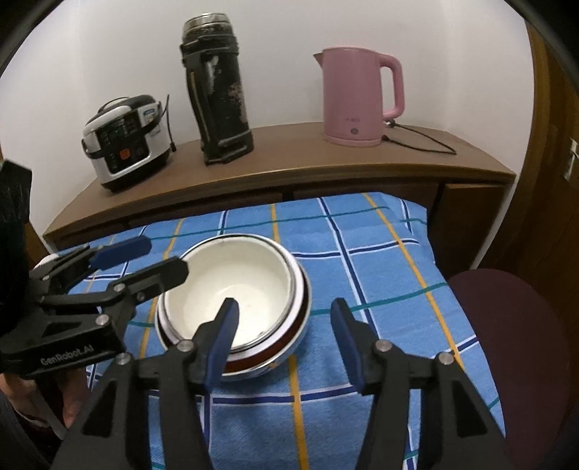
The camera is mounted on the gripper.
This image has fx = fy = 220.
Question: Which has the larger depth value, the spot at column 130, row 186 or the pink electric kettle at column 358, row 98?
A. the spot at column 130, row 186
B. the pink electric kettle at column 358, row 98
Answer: A

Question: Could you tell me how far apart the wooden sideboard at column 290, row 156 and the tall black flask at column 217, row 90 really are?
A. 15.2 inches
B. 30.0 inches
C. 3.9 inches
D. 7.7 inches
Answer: D

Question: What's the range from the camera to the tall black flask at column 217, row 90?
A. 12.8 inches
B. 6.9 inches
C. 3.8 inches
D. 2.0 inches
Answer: A

